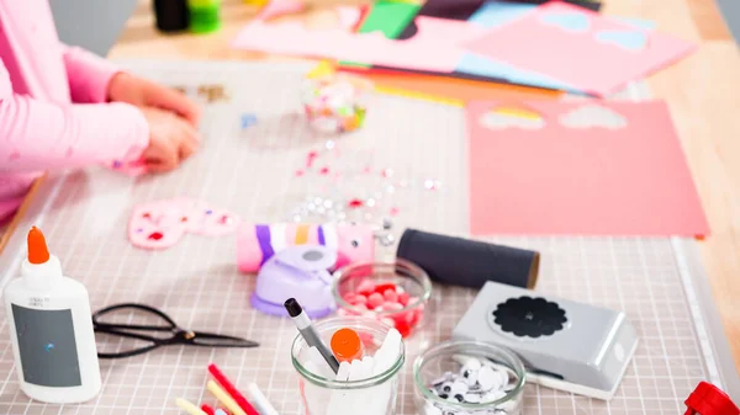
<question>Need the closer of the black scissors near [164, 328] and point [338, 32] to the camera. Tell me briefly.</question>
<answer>The black scissors near [164, 328] is the nearer one.</answer>
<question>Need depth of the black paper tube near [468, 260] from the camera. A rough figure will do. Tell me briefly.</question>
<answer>114 cm from the camera.</answer>
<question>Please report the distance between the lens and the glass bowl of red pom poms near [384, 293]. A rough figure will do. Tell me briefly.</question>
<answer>113 cm.</answer>
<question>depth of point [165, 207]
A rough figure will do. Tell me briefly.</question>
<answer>Roughly 126 cm.</answer>
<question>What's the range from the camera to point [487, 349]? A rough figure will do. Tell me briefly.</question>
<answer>About 106 cm.</answer>
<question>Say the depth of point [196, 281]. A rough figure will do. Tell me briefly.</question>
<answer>Roughly 117 cm from the viewpoint.</answer>
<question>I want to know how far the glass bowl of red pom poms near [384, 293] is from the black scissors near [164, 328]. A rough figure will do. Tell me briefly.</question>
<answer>About 16 cm, straight-line.</answer>
